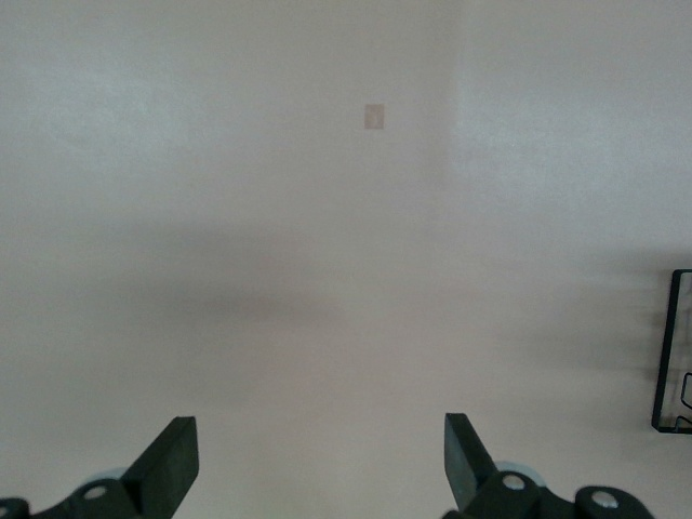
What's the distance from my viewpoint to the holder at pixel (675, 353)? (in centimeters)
55.1 centimeters

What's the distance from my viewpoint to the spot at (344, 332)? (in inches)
22.6 inches

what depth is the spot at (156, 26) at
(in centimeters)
51.4 centimeters

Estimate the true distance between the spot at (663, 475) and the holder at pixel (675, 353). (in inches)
7.2 inches

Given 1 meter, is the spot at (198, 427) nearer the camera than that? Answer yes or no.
yes

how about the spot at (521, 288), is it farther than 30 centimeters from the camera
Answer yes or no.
yes

